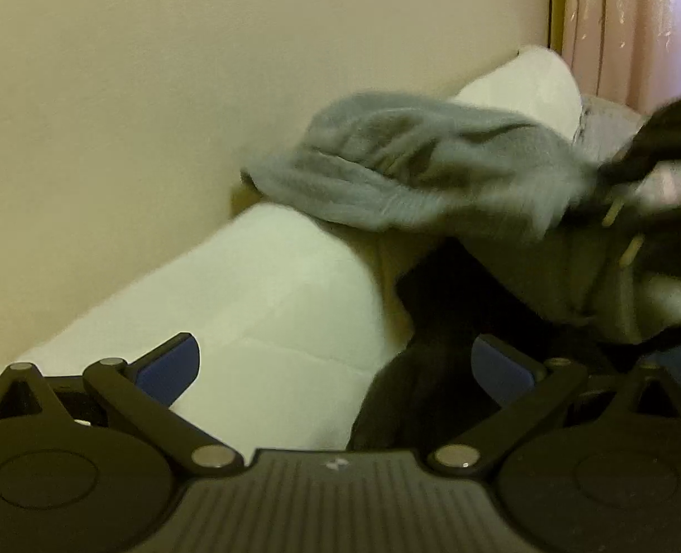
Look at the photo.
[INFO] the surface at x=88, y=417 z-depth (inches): 3.5
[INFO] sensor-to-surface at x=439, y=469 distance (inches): 2.4
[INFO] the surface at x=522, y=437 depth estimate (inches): 2.7
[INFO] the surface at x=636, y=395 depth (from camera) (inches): 2.8
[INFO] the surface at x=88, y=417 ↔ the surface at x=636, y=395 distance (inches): 5.2
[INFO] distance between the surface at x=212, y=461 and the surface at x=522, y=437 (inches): 2.2
